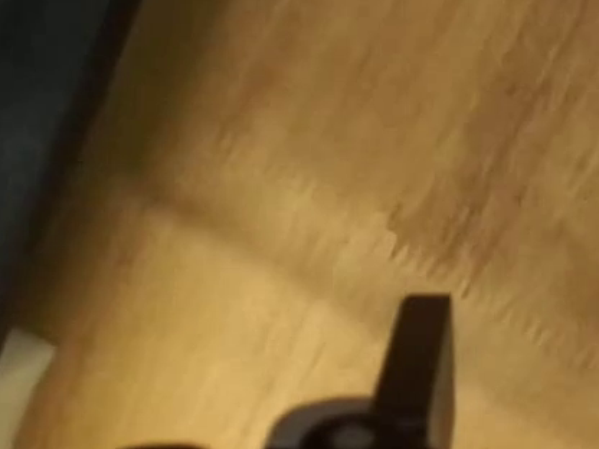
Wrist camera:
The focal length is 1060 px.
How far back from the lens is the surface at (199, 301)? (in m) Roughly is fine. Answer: I'd say 0.27 m.
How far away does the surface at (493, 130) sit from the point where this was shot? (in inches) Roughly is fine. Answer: 9 in.
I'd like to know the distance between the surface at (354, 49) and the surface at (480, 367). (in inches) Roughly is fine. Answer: Approximately 3 in.
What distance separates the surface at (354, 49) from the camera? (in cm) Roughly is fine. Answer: It's about 24 cm away.
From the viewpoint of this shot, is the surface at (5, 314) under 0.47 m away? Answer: Yep
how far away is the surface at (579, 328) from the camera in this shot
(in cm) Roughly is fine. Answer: Its depth is about 24 cm.
